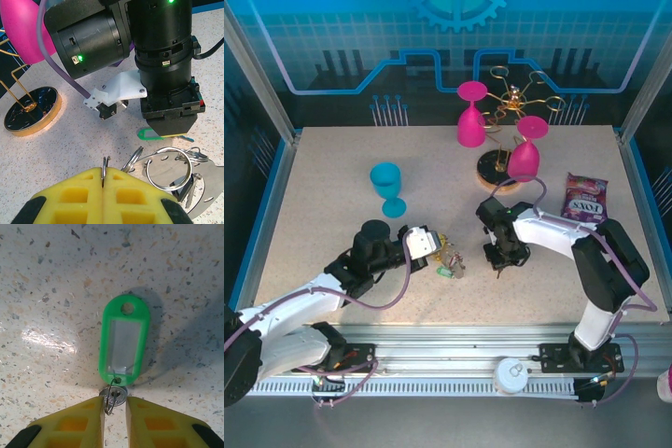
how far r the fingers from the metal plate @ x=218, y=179 112 mm
